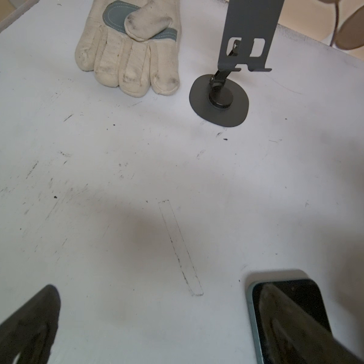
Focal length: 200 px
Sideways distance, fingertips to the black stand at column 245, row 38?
8.8 cm to the right.
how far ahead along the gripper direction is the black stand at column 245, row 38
18.8 cm.
